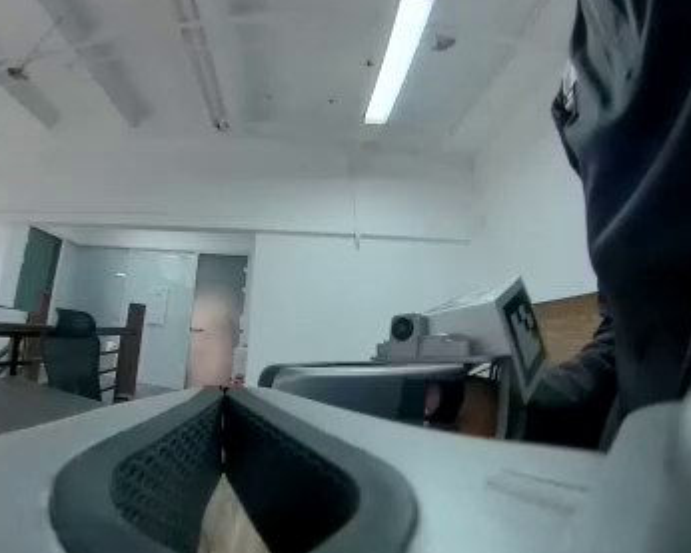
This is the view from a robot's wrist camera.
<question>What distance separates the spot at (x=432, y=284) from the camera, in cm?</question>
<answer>332.6 cm.</answer>
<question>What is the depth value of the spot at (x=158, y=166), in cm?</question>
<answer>287.3 cm.</answer>
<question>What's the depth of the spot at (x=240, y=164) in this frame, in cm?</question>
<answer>306.8 cm.</answer>
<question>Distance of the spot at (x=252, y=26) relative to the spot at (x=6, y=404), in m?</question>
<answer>3.002 m.</answer>
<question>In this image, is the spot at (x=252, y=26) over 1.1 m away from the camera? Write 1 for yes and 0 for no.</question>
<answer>1</answer>
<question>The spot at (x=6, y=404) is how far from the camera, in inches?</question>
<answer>25.8 in.</answer>
